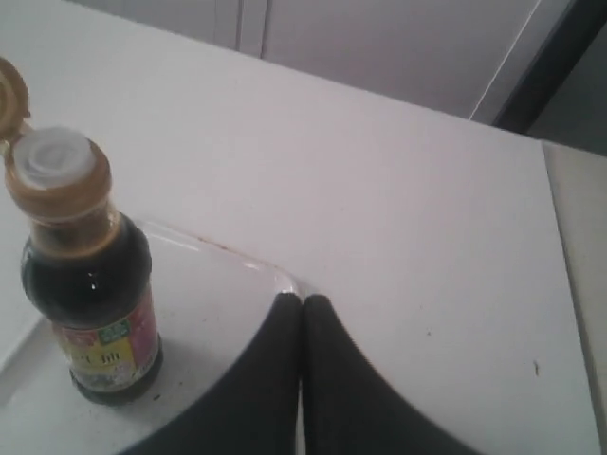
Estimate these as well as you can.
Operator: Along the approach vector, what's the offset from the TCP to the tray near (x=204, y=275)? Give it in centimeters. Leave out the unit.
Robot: 29.4
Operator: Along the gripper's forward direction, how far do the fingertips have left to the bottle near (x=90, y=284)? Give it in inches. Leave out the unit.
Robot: 4.4
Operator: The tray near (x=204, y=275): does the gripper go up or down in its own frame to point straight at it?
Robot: down
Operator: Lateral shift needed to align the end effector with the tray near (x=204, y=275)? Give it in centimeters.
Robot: 8.9 to the left
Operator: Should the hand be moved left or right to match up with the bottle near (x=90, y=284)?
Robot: left
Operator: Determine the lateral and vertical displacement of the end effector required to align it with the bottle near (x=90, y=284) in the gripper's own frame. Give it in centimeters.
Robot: 10.7 to the left, 5.0 down
